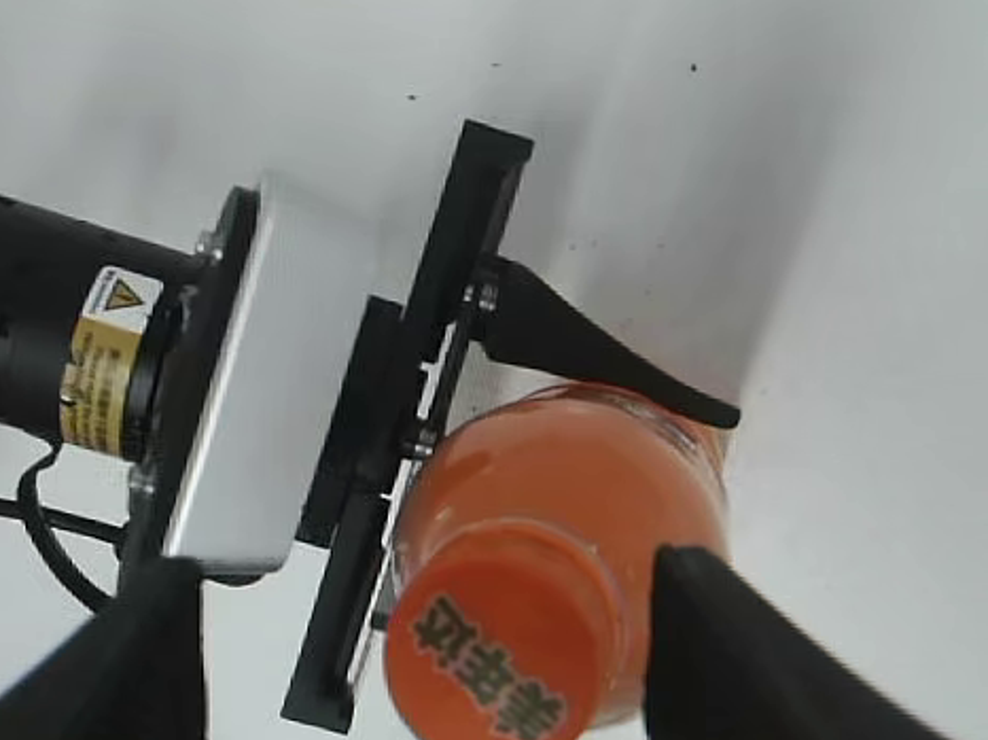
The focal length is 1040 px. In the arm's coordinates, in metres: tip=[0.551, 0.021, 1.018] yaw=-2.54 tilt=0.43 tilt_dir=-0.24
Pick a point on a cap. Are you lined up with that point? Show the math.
Cap: at (503, 643)
Where the gripper would land: (472, 586)
Error right in the image ~ 0.004 m
Error up in the image ~ -0.006 m
Image right, in the arm's axes = (cos(yaw), sin(yaw)) = (cos(-2.54), sin(-2.54)) = (-0.824, -0.566)
Image up, in the arm's axes = (-sin(yaw), cos(yaw)) = (0.566, -0.824)
Move = error right * image right + error up * image up = 0.004 * (-0.824, -0.566) + (-0.006) * (0.566, -0.824) = (-0.007, 0.003) m
Goal = tip + move = (0.551, 0.021) + (-0.007, 0.003) = (0.544, 0.024) m
Distance to move = sqrt((-0.007)**2 + 0.003**2) = 0.008 m
Lined up (within 0.02 m)? 0.008 < 0.02, so yes
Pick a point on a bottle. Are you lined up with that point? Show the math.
Bottle: at (541, 512)
Where the gripper would land: (472, 586)
Error right in the image ~ 0.006 m
Error up in the image ~ 0.007 m
Image right, in the arm's axes = (cos(yaw), sin(yaw)) = (cos(-2.54), sin(-2.54)) = (-0.824, -0.566)
Image up, in the arm's axes = (-sin(yaw), cos(yaw)) = (0.566, -0.824)
Move = error right * image right + error up * image up = 0.006 * (-0.824, -0.566) + 0.007 * (0.566, -0.824) = (-0.001, -0.009) m
Goal = tip + move = (0.551, 0.021) + (-0.001, -0.009) = (0.550, 0.012) m
Distance to move = sqrt((-0.001)**2 + (-0.009)**2) = 0.009 m
Lined up (within 0.02 m)? 0.009 < 0.02, so yes
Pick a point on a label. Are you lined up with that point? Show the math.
Label: at (121, 300)
Where the gripper would land: (472, 586)
Error right in the image ~ -0.110 m
Error up in the image ~ 0.039 m
Image right, in the arm's axes = (cos(yaw), sin(yaw)) = (cos(-2.54), sin(-2.54)) = (-0.824, -0.566)
Image up, in the arm's axes = (-sin(yaw), cos(yaw)) = (0.566, -0.824)
Move = error right * image right + error up * image up = -0.110 * (-0.824, -0.566) + 0.039 * (0.566, -0.824) = (0.113, 0.030) m
Goal = tip + move = (0.551, 0.021) + (0.113, 0.030) = (0.664, 0.051) m
Distance to move = sqrt(0.113**2 + 0.030**2) = 0.117 m
Lined up (within 0.02 m)? 0.117 >= 0.02, so no
